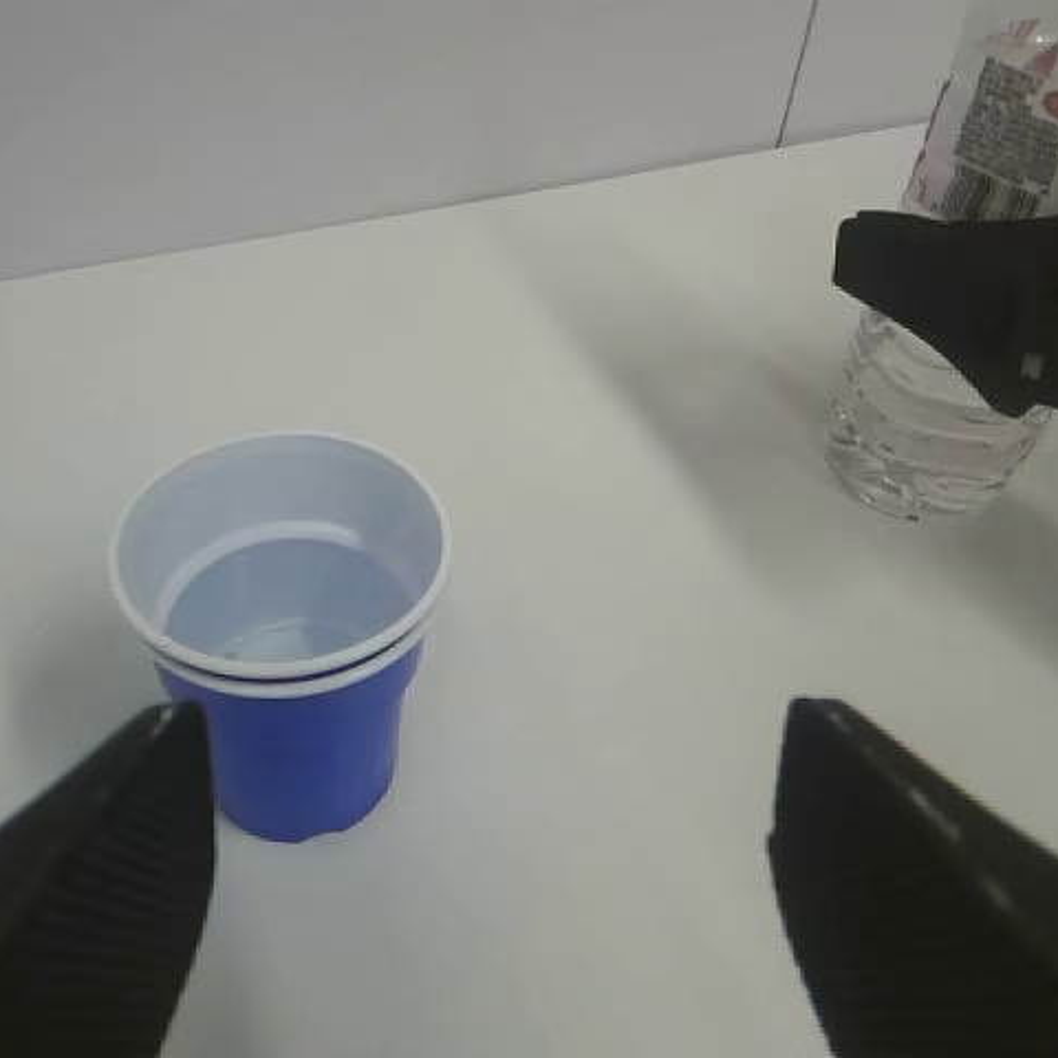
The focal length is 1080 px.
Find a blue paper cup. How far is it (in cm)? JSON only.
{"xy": [283, 556], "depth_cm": 28.8}
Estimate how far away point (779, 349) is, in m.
0.442
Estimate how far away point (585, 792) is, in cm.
29.2
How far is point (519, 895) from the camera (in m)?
0.270
